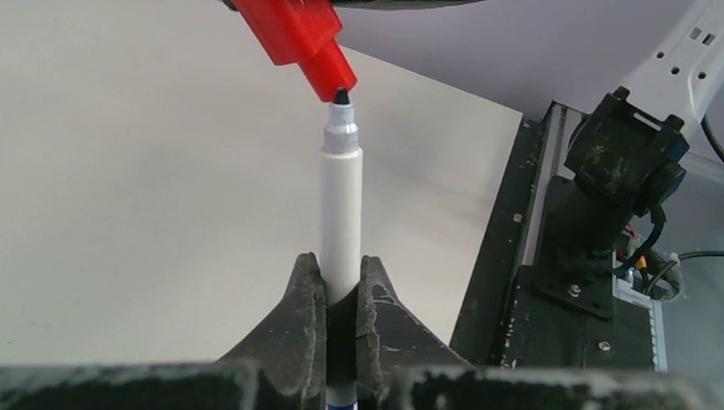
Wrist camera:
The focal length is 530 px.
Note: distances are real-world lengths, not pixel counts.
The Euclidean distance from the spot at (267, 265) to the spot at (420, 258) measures 14 centimetres.
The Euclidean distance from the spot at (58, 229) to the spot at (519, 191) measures 45 centimetres.
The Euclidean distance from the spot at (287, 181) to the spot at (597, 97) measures 48 centimetres.
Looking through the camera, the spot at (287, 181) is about 52 centimetres away.
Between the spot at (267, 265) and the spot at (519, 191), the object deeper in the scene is the spot at (519, 191).
